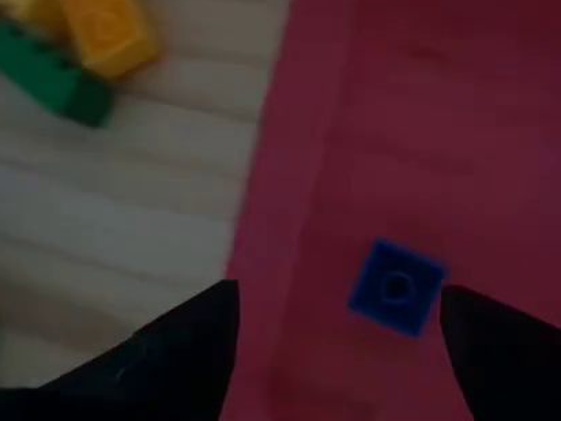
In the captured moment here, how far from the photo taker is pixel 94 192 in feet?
0.82

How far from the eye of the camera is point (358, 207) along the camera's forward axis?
212 mm

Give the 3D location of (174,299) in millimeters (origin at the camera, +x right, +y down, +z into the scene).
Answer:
(-55, 46, 233)

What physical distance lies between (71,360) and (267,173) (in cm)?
14.8

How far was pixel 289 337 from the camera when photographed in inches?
8.48

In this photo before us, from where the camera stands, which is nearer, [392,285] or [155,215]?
[392,285]

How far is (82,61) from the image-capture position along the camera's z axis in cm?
23.2

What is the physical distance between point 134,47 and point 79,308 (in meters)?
0.14

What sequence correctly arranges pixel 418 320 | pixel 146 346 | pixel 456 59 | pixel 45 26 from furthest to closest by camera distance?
pixel 45 26, pixel 456 59, pixel 418 320, pixel 146 346

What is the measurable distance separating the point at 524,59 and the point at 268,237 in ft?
0.48

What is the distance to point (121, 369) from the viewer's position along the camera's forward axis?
0.209ft

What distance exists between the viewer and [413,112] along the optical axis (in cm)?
20.9

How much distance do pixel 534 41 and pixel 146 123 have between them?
196 mm

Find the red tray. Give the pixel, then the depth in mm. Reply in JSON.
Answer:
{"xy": [518, 136], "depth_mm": 196}

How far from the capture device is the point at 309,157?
220 millimetres

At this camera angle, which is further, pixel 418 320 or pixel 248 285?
pixel 248 285

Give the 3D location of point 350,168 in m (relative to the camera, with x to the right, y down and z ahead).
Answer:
(0.034, -0.020, 0.214)

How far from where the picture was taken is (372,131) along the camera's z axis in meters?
0.21
